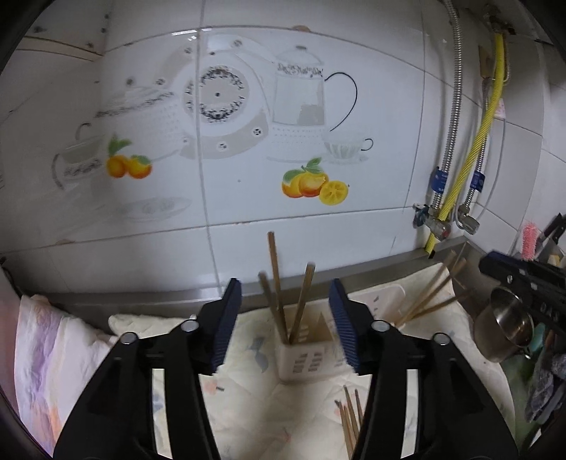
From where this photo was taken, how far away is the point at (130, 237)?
25.0 centimeters
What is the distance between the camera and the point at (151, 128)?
19.4 centimeters
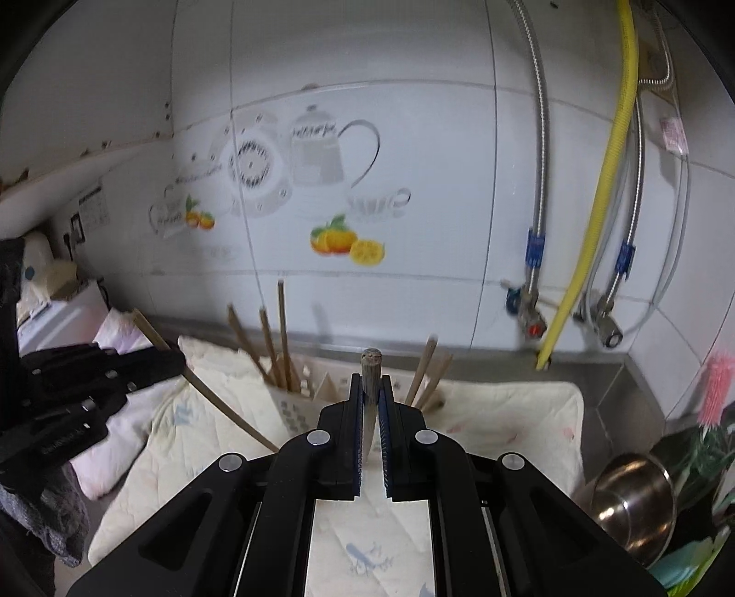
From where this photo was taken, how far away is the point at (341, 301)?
41.4 centimeters
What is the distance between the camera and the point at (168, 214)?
38.2 centimeters
